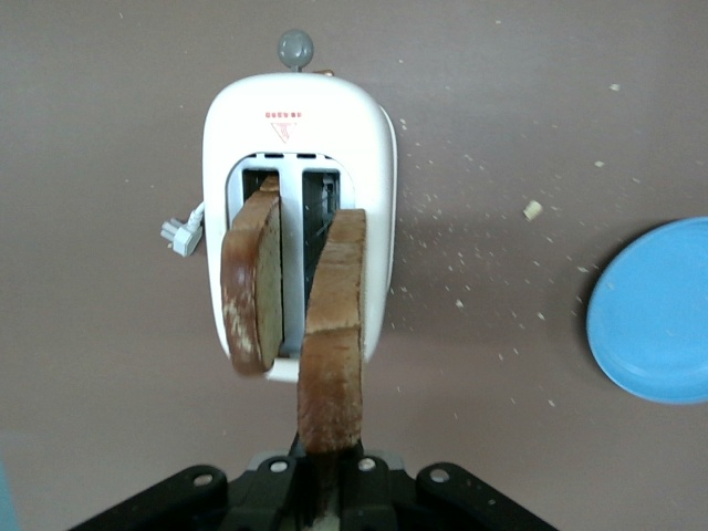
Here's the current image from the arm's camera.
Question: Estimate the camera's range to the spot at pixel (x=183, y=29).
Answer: The depth is 412 mm.

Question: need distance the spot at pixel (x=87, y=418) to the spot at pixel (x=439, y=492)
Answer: I'd say 599 mm.

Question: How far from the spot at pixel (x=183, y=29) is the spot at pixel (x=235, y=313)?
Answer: Roughly 330 mm.

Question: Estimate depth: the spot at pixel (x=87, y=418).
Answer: 552 mm, roughly.

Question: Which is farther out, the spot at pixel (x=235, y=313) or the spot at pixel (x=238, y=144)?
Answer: The farther one is the spot at pixel (x=238, y=144).

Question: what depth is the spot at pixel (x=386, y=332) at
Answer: Around 483 mm.

